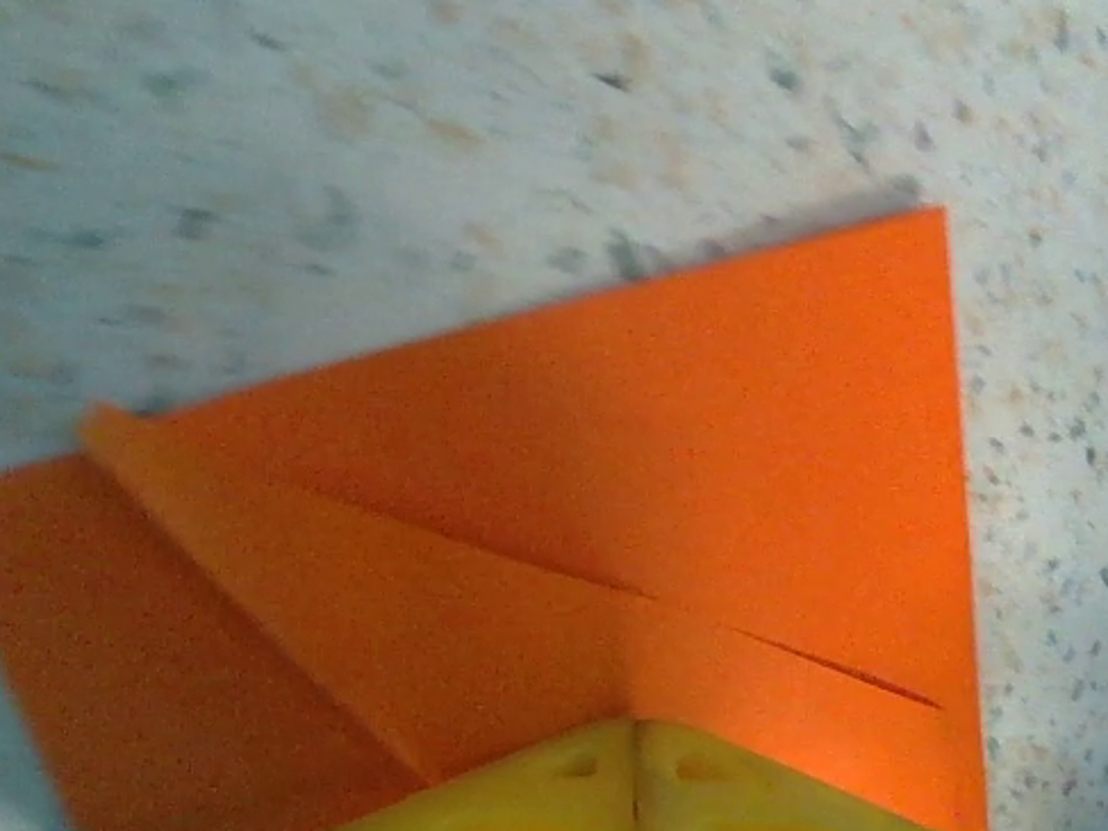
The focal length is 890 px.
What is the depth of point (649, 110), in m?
0.08
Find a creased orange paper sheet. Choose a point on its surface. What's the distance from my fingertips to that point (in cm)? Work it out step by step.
Where the fingertips would meet: at (635, 770), depth ≈ 9.3 cm
Creased orange paper sheet: at (301, 595), depth ≈ 7.4 cm
Forward = object depth − fingertip depth = 7.4 − 9.3 = -1.9 cm
Right of the fingertips ≈ -2.8 cm
Down from the fingertips ≈ -2.2 cm
Total distance = √(forward² + right² + down²) = √((-1.9)² + (-2.8)² + (-2.2)²) = 4.0 cm
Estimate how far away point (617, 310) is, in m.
0.08
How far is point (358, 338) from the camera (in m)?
0.07
